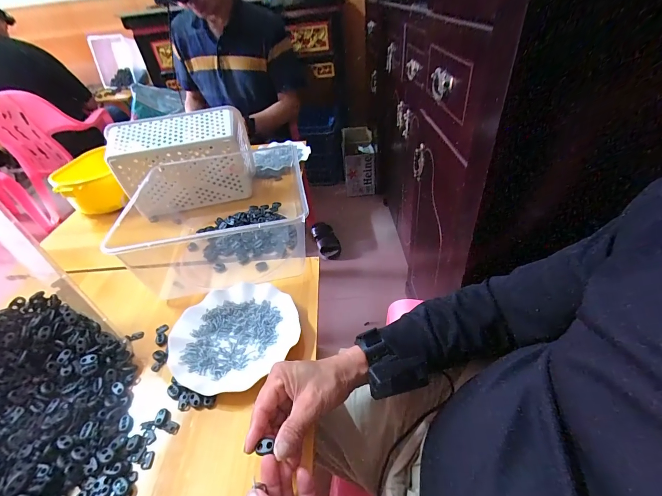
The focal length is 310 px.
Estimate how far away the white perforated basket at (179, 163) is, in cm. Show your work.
Edge pixels: (109, 168), (250, 145)
True span ~ 33.4 cm
Apparent span = sqrt((250 - 109)**2 + (168 - 145)**2) = 143 px
Distance from the camera = focal length * true span / apparent span = 310 * 33.4 / 143 = 72.4 cm
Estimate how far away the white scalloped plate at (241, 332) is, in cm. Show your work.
Edge pixels: (168, 339), (299, 339)
True span ~ 19.4 cm
Apparent span = 299 - 168 = 131 px
Distance from the camera = focal length * true span / apparent span = 310 * 19.4 / 131 = 45.9 cm
